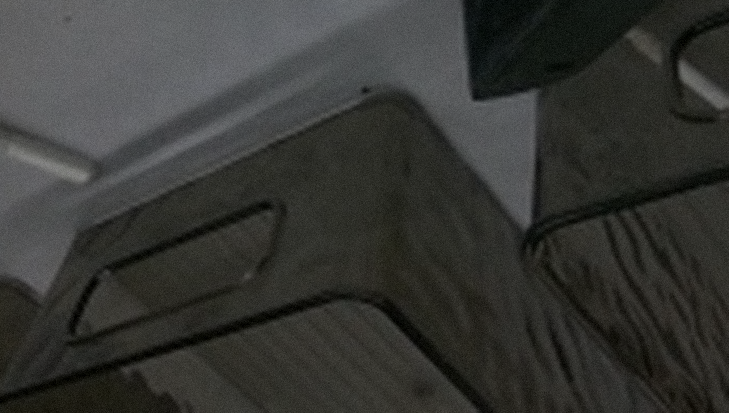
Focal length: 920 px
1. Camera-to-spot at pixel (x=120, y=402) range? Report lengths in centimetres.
33.4 cm
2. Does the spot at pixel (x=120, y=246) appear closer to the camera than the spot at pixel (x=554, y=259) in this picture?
no
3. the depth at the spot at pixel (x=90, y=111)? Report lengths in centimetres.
29.2 cm
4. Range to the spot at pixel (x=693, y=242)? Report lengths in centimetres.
29.4 cm
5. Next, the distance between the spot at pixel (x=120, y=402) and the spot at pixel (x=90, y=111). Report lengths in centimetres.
11.2 cm
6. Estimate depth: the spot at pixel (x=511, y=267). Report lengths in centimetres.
28.5 cm
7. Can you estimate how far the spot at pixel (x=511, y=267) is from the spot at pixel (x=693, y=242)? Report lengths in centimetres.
5.4 cm
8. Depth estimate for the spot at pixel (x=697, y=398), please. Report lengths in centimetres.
25.5 cm
